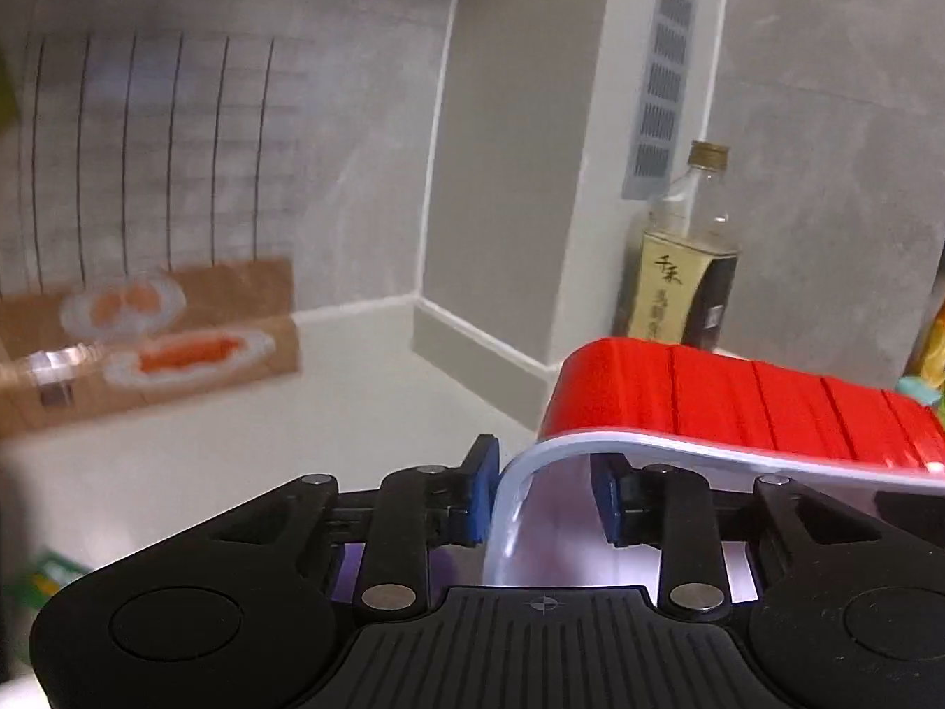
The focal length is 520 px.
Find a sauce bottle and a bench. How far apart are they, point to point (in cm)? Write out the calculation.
Sauce bottle: at (687, 270), depth: about 41.5 cm
Bench: at (274, 416), depth: about 39.9 cm
Difference in the image plane: about 36.8 cm
Depth difference = 41.5 - 39.9 = 1.6 cm
Total distance = sqrt(difference in the image plane^2 + depth difference^2) = sqrt(36.8^2 + 1.6^2) = 36.8 cm
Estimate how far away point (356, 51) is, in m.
0.405
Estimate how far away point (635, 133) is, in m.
0.423
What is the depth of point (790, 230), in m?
0.469
